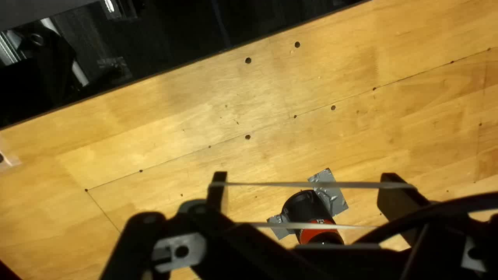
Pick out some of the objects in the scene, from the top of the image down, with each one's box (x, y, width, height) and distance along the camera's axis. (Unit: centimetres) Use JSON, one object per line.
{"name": "silver duct tape piece", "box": [308, 168, 41, 49], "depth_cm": 60.1}
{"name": "black and red can", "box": [282, 190, 62, 54], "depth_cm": 56.1}
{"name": "silver duct tape piece", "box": [251, 214, 43, 26], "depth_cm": 62.2}

